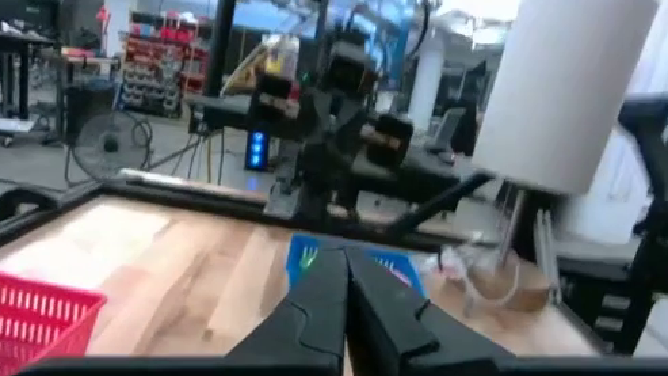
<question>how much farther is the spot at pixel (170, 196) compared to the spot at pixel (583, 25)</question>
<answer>0.18m</answer>
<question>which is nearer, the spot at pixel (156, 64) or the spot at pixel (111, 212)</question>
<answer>the spot at pixel (111, 212)</answer>
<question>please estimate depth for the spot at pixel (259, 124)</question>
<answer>0.54m</answer>
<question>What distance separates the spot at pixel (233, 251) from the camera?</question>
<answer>0.63m</answer>
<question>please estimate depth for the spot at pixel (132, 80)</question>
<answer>3.95m</answer>
